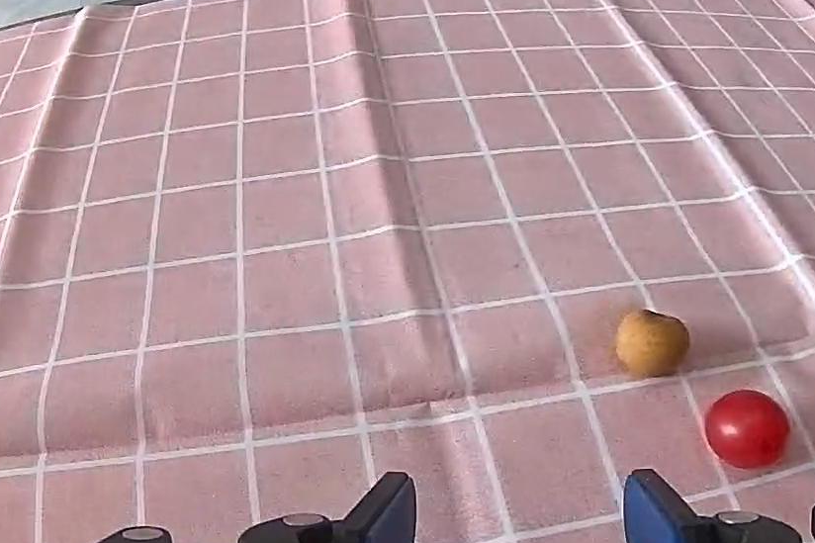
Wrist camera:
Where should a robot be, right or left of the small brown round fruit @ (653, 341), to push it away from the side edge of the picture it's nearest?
Right.

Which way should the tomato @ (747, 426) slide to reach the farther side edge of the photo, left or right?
Left.

